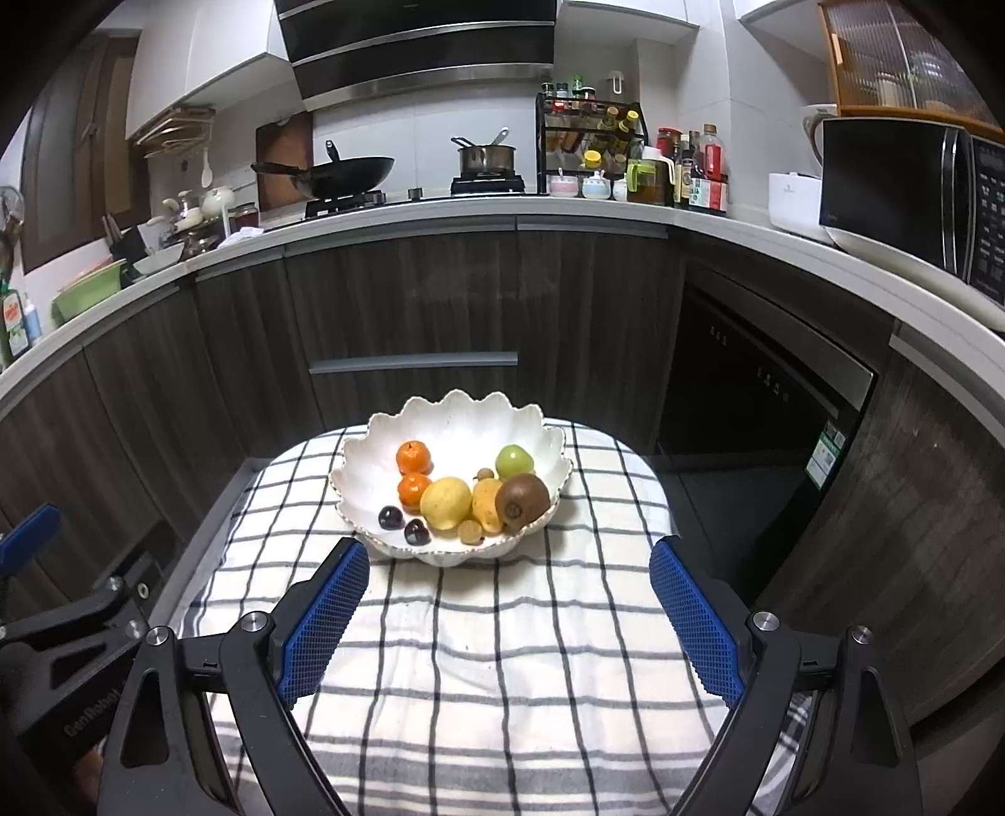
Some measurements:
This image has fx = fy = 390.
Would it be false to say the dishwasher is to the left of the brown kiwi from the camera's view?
yes
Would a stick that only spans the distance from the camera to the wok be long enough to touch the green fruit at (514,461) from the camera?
yes
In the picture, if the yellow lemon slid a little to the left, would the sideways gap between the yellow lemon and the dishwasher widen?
yes
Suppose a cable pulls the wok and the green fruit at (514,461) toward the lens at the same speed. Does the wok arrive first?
no
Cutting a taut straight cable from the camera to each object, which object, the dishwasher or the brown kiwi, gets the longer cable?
the dishwasher
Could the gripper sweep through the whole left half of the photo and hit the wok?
yes
